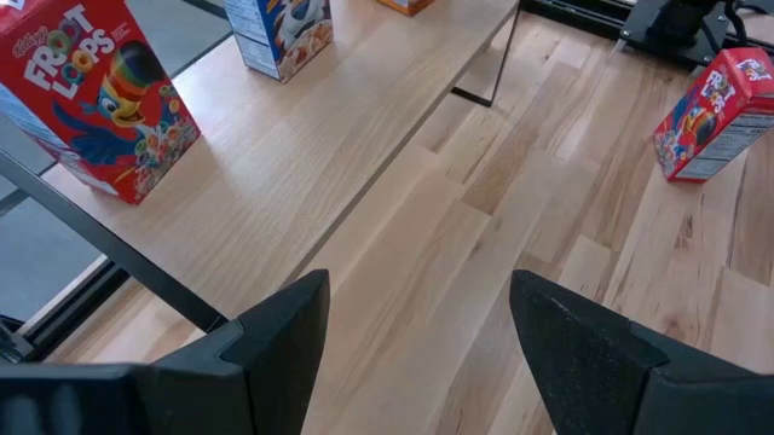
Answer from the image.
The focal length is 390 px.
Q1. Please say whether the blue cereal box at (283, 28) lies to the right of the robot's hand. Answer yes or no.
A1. No

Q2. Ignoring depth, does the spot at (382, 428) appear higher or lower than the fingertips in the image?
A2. Lower

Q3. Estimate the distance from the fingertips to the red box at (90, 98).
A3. 21.2 centimetres

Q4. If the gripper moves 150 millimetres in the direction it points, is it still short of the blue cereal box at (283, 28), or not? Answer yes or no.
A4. Yes

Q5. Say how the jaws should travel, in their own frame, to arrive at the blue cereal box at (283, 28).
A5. Left 8.9 centimetres, up 9.1 centimetres, forward 22.2 centimetres

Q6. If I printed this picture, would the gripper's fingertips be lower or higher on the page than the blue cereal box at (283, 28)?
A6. Lower

